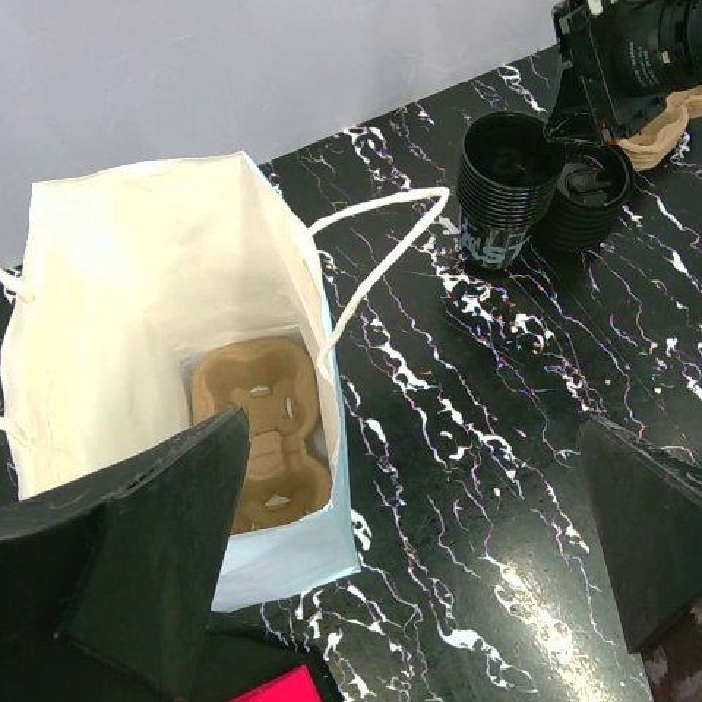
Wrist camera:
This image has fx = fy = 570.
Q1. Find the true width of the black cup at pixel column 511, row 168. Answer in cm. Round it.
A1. about 8cm

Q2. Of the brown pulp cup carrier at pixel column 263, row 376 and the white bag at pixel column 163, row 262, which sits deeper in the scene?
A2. the brown pulp cup carrier

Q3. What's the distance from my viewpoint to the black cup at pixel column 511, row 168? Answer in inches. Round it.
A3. about 21in

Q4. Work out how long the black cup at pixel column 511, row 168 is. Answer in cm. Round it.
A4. about 15cm

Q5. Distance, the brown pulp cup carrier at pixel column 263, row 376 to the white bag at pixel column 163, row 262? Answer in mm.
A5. about 170mm

